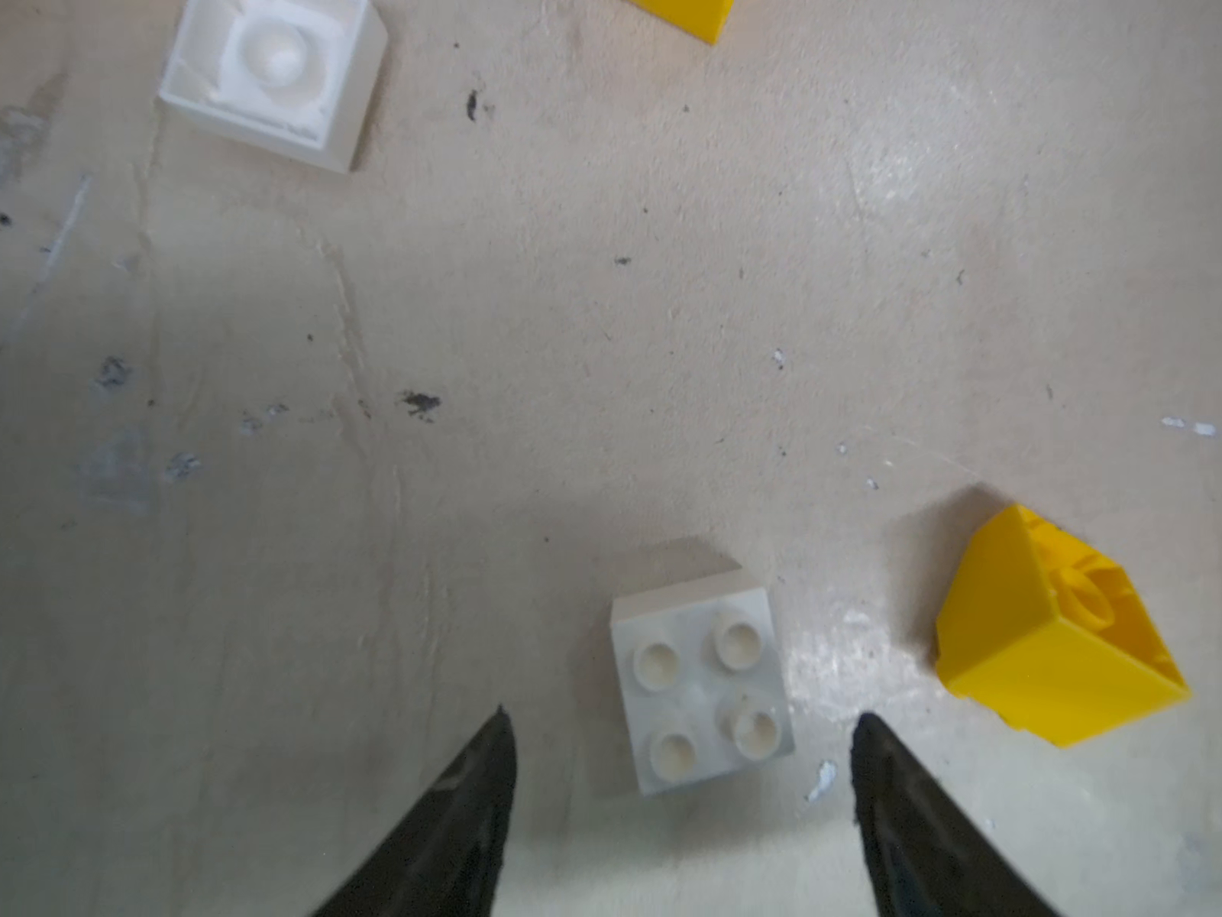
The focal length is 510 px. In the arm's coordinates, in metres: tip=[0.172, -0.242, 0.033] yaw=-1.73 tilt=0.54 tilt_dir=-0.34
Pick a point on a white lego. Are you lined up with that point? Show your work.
White lego: pixel (693, 635)
Going straight down, the gripper lands at: (676, 728)
Gap right in the image ≈ 0.004 m
Gap up in the image ≈ 0.016 m
Image right, in the arm's axes = (cos(yaw), sin(yaw)) = (cos(-1.73), sin(-1.73)) = (-0.159, -0.987)
Image up, in the arm's axes = (-sin(yaw), cos(yaw)) = (0.987, -0.159)
Move = gap right × image right + gap up × image up = 0.004 × (-0.159, -0.987) + 0.016 × (0.987, -0.159) = (0.015, -0.006) m
Target = tip + move = (0.172, -0.242) + (0.015, -0.006) = (0.187, -0.248) m
Length of the move = √(0.015² + (-0.006)²) = 0.016 m
Lined up (within 0.02 m)? 0.016 < 0.02, so yes
